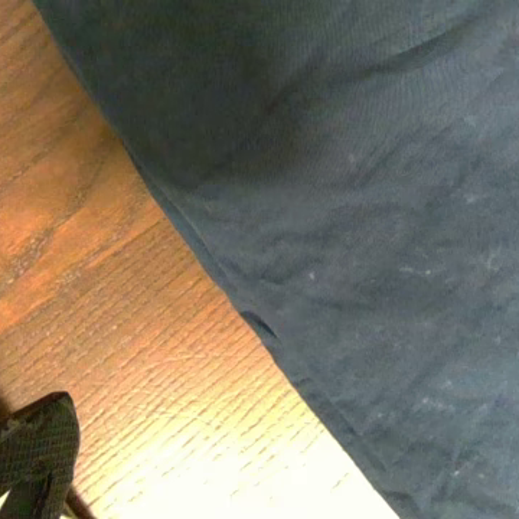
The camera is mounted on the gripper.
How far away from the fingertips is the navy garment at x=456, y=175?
6.0 in
